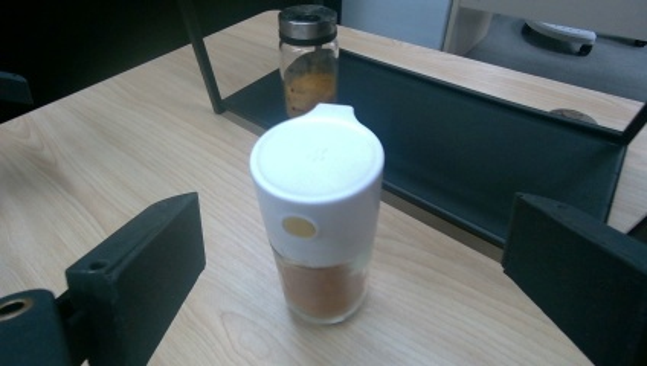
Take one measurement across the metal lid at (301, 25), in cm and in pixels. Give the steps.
Real size ≈ 4.9 cm
Opposite edges: (280, 25), (334, 25)
Size in the image = 334 - 280 = 54 px
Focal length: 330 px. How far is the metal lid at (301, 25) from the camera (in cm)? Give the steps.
Distance = focal length × real size / size in the image = 330 × 4.9 / 54 = 29.9 cm
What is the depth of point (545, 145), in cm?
31.6
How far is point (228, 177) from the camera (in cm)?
33.0
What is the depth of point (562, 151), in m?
0.309
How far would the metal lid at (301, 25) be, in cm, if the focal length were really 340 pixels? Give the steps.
Distance = focal length × real size / size in the image = 340 × 4.9 / 54 = 30.9 cm
